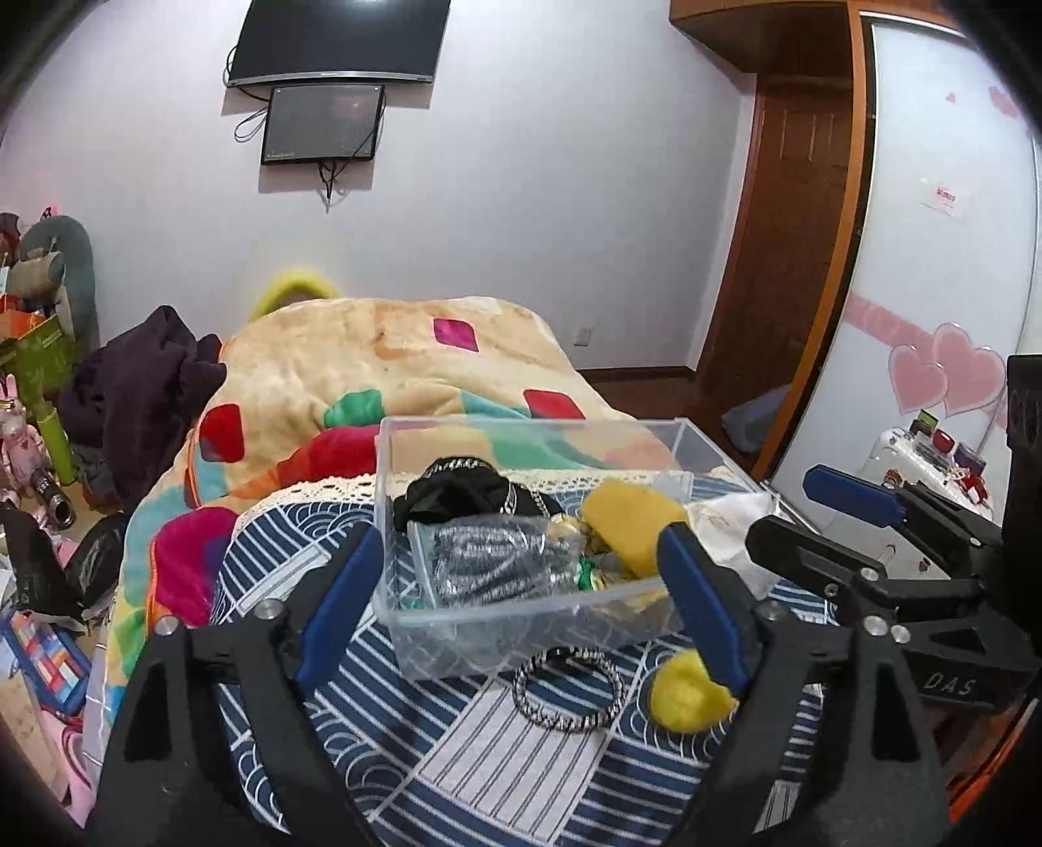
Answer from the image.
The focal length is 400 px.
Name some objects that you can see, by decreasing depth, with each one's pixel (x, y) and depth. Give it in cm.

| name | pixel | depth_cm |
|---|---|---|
| colorful blanket | [307, 391] | 55.2 |
| black fabric pouch | [450, 488] | 22.2 |
| yellow sponge | [630, 518] | 19.5 |
| black white braided ring | [595, 659] | 18.9 |
| clear plastic bag | [484, 559] | 18.3 |
| clear plastic bin | [632, 591] | 16.6 |
| yellow sponge | [684, 698] | 15.3 |

